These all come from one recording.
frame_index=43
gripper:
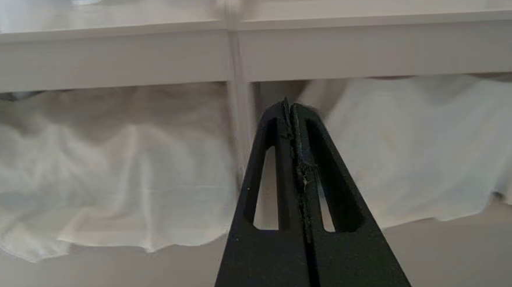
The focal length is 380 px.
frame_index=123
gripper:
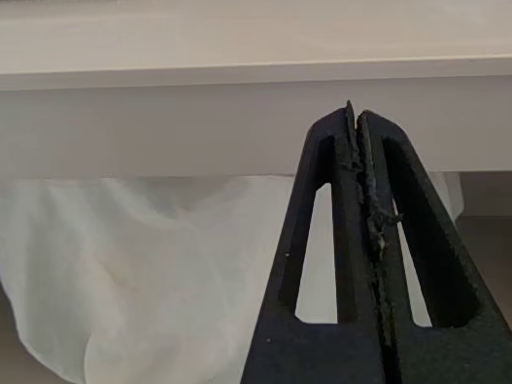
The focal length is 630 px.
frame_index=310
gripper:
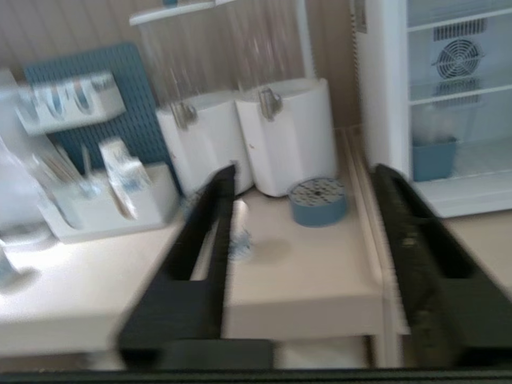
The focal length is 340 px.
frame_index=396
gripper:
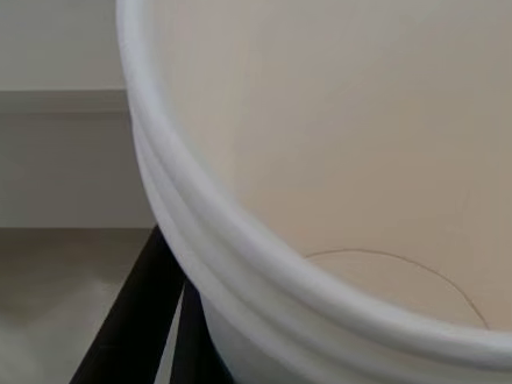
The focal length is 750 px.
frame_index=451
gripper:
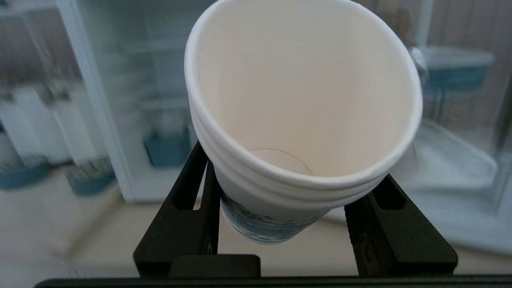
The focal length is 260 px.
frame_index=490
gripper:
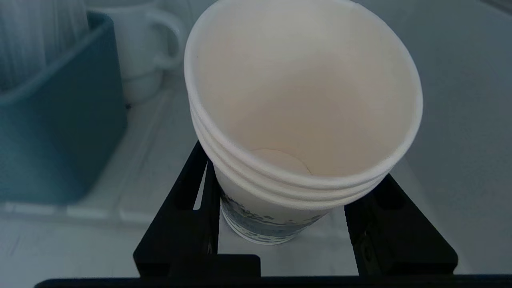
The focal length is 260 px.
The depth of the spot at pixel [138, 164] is 165 millimeters.
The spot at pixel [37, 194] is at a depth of 129 millimeters.
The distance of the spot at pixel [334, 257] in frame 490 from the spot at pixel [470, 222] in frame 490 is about 71 millimeters.
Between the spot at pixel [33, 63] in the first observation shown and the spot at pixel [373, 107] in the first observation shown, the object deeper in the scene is the spot at pixel [373, 107] in the first observation shown.
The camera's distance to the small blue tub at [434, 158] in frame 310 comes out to 598 millimeters.
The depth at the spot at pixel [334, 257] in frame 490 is 140 millimeters.
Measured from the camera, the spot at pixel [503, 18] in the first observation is 516 millimeters away.
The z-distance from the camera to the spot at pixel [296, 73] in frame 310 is 706 millimeters.
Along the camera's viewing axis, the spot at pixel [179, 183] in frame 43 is 846 millimeters out.
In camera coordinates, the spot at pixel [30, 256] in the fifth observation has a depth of 467 millimeters.
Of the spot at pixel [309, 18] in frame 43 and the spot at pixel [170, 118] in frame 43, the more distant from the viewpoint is the spot at pixel [170, 118] in frame 43.
